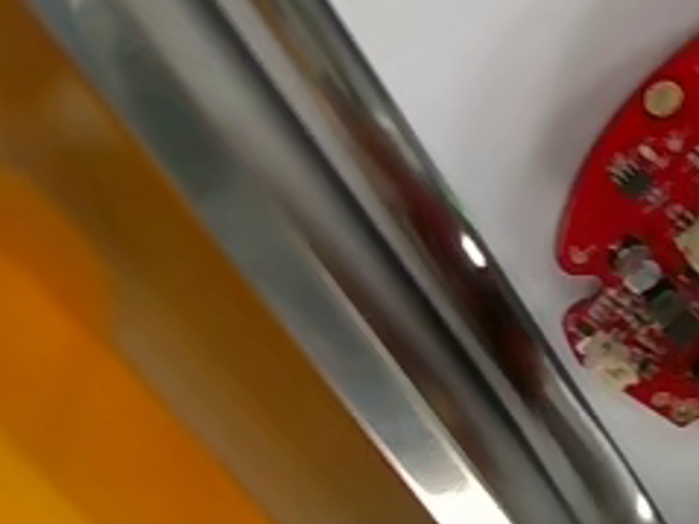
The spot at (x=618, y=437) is 0cm above the table.
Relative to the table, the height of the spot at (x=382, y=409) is 3cm.
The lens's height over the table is 18cm.
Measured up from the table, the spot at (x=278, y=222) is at 3cm.
